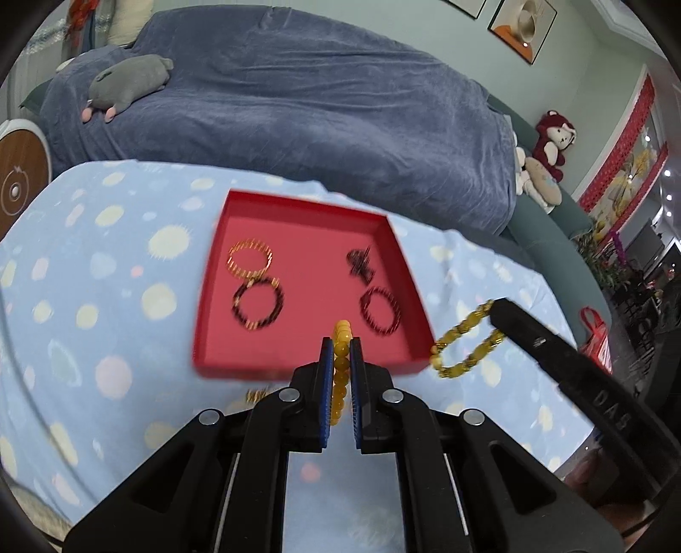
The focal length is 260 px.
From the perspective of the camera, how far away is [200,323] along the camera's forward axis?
0.209 metres

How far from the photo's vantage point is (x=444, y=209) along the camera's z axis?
3.400 ft

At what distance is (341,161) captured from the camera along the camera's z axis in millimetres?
845

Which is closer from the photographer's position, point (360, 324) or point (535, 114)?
point (360, 324)

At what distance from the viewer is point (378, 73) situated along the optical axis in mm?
996

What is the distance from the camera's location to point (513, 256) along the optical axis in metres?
0.608

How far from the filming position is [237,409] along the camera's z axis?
8.09 inches

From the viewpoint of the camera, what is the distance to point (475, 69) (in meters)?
1.170

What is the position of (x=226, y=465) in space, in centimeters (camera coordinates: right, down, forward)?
(-3.4, 5.6, 5.7)

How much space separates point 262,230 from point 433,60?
5.134 feet

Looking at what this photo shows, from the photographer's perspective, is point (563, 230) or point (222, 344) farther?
point (563, 230)

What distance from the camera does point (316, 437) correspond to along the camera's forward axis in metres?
0.064

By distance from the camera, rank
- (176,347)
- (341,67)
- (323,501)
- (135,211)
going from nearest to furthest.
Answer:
(323,501) < (176,347) < (135,211) < (341,67)

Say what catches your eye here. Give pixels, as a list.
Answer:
- orange bead bracelet (340, 340)
- worktop (64, 297)

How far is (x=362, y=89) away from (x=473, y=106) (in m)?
0.718

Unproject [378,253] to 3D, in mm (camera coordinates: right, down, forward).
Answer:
(58, -36, 407)

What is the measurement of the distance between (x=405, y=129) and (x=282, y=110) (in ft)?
1.915

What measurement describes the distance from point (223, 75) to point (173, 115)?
0.424 meters
